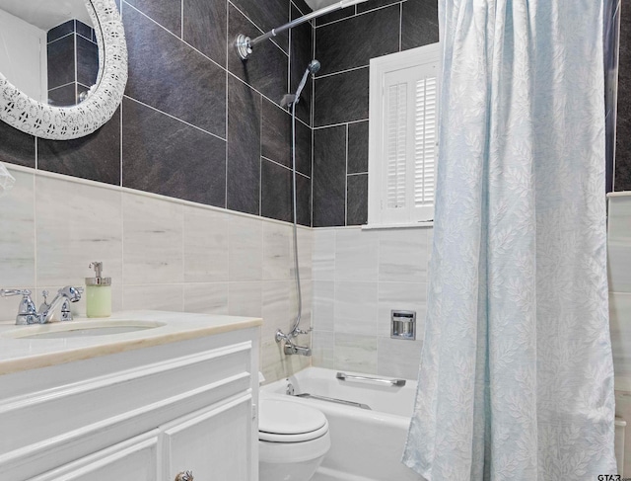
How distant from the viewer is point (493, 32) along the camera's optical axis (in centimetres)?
145

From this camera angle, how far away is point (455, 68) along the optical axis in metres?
1.49

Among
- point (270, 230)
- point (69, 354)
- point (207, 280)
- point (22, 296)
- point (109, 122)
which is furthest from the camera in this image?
point (270, 230)

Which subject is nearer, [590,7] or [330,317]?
[590,7]

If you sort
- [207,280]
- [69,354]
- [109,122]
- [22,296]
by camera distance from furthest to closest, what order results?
[207,280]
[109,122]
[22,296]
[69,354]

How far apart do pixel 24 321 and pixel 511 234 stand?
1.42 meters

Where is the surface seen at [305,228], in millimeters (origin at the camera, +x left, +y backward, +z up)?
(63, -2521, 72)

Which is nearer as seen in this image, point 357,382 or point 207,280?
point 207,280

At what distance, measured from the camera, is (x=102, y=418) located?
0.74 meters

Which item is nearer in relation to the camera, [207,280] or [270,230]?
[207,280]

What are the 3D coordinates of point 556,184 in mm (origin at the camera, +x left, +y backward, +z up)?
(-841, -1446, 196)

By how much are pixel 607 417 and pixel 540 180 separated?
80 cm

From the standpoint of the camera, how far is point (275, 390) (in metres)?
2.14

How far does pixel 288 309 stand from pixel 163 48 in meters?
1.42

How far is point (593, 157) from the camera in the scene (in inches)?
54.6

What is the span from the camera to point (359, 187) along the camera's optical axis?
97.3 inches

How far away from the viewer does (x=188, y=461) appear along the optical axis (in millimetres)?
909

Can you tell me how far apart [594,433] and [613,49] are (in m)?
1.29

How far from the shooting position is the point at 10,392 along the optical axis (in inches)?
24.1

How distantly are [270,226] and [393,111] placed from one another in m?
1.01

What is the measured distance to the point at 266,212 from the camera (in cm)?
215

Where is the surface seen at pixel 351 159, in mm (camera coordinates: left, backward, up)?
(-217, -2504, 488)

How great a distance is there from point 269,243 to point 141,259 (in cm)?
81
